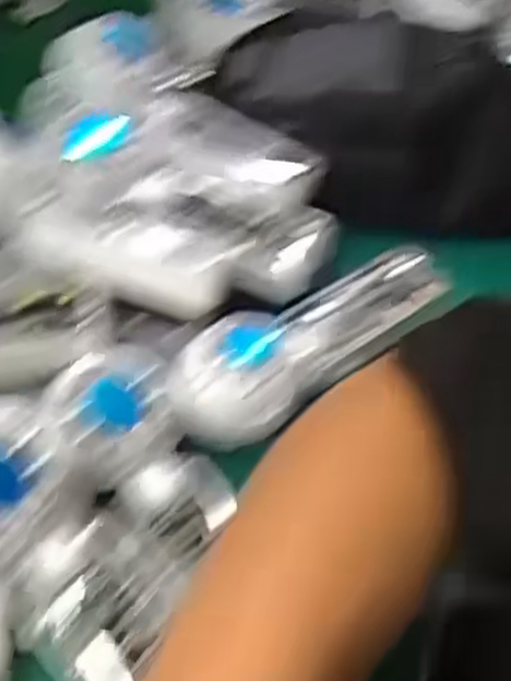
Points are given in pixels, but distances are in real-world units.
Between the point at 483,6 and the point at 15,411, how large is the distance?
1.770 ft

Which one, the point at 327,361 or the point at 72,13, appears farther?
the point at 72,13

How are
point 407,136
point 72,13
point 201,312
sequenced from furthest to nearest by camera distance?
point 72,13 > point 407,136 > point 201,312

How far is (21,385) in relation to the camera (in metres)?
0.451

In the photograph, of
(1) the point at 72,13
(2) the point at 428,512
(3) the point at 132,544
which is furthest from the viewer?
(1) the point at 72,13

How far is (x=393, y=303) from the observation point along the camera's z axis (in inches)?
19.71

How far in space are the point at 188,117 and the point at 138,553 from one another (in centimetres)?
26.5

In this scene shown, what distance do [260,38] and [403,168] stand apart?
13.0 centimetres

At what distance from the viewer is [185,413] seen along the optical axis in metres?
0.429

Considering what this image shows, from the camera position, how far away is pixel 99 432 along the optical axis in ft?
1.348

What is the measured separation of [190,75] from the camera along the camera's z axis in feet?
2.040

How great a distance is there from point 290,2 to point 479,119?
0.194 meters

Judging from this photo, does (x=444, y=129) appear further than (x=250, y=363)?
Yes

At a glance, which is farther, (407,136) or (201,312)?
(407,136)

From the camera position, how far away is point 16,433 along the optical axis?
1.242 ft

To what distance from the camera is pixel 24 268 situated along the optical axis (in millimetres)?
476

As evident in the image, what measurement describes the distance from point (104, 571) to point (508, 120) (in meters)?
0.410

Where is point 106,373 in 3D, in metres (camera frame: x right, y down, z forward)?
(-0.072, 0.016, 0.423)

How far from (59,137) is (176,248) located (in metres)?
0.090

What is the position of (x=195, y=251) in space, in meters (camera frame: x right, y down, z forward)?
(-0.033, -0.049, 0.480)

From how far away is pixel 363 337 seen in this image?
47.5 centimetres

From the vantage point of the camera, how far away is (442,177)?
0.587 meters

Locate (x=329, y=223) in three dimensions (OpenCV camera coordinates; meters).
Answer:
(0.043, -0.068, 0.504)
